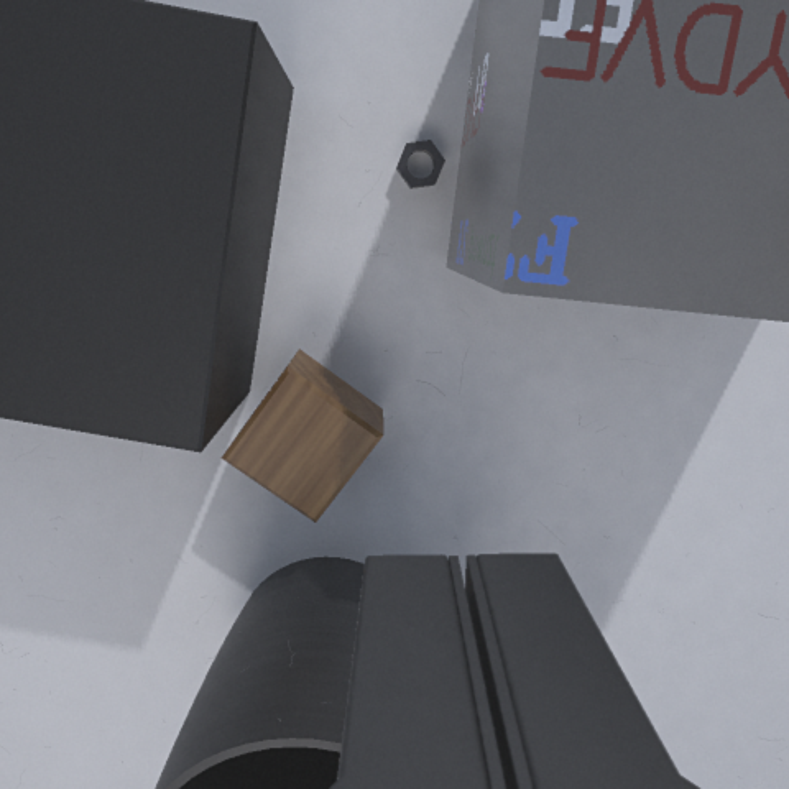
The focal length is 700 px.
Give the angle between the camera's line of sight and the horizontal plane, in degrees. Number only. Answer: 77
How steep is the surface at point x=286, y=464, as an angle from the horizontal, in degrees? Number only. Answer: 0
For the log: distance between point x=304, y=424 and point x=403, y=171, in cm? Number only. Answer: 8.2
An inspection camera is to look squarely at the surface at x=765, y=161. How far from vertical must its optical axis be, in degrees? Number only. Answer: 0
